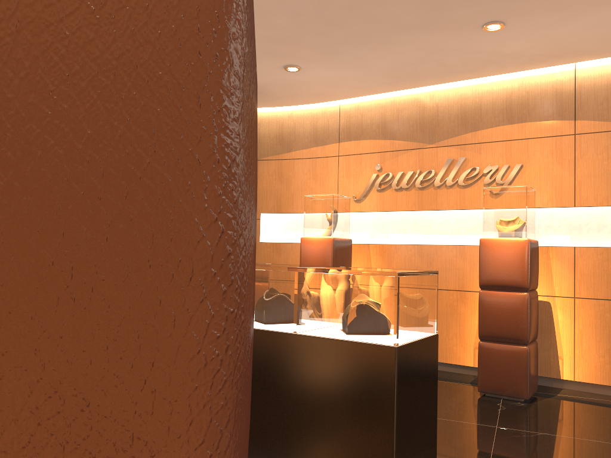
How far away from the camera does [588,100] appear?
211 inches

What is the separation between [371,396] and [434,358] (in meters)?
0.57

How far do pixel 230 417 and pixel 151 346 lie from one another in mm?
59

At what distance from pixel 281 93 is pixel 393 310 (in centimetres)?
457

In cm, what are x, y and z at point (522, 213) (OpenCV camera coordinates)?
(202, -15, 492)

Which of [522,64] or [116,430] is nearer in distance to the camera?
[116,430]

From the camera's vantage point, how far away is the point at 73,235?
25cm

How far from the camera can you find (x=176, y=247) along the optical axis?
26cm

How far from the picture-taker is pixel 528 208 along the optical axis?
4.98m

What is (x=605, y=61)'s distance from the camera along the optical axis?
530 cm

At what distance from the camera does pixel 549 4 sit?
415 cm

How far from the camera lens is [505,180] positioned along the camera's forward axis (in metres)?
5.73

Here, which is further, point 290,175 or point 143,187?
point 290,175

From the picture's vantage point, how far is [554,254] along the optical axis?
5.46m

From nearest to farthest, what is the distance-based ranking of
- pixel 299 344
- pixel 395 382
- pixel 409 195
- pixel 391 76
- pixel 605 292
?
pixel 395 382, pixel 299 344, pixel 605 292, pixel 391 76, pixel 409 195

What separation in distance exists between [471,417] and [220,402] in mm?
4551

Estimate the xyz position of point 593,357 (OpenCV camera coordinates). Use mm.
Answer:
(2839, 1268, 5218)

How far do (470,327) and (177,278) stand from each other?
604cm

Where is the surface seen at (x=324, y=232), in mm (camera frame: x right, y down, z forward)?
(217, 45, 6101)

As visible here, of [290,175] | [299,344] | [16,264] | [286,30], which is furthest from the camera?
[290,175]

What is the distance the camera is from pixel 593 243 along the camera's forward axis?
527 centimetres

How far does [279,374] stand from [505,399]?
2850 mm
